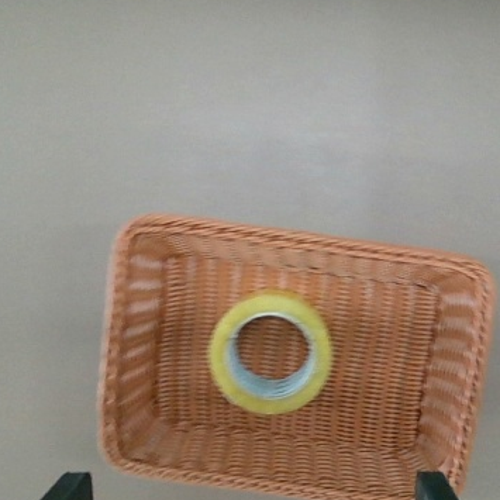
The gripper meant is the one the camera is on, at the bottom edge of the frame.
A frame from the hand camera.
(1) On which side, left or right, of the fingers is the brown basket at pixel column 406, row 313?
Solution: Right.
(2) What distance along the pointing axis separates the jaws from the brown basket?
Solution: Roughly 39.4 centimeters.
